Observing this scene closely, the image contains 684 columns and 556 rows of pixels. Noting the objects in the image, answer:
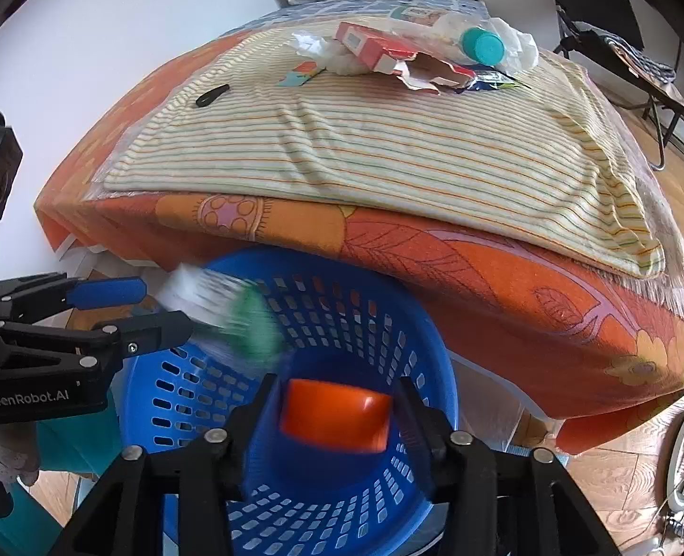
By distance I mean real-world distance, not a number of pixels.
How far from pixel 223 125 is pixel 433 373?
23.6cm

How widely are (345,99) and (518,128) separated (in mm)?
126

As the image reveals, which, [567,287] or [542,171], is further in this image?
[542,171]

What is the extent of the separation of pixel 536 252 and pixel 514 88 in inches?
7.29

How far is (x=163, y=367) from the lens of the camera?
19.5 cm

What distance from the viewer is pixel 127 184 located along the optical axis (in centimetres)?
19.7

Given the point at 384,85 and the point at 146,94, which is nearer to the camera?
the point at 384,85

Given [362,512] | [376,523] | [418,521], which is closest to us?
[418,521]

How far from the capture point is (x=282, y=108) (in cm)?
19.3

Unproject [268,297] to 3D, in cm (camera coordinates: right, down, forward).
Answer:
(-6.1, 1.6, 24.0)

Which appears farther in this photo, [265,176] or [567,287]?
[265,176]

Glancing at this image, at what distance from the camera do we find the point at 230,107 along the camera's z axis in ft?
0.702

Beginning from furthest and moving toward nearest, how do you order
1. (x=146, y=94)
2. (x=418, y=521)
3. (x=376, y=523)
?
(x=146, y=94) > (x=376, y=523) > (x=418, y=521)

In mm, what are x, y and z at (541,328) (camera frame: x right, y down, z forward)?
(96, 22, 114)

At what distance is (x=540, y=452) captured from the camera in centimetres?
5.9

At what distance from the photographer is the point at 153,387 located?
0.182 m

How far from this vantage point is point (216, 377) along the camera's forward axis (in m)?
0.256

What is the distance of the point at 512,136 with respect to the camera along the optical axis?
0.154 metres

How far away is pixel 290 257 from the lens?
18.9 cm

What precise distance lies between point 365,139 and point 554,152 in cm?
13.1

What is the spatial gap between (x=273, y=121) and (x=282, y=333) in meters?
0.201

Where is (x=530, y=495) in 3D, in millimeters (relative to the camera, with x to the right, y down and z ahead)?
(49, 53, 47)

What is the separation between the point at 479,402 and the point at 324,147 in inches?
12.96
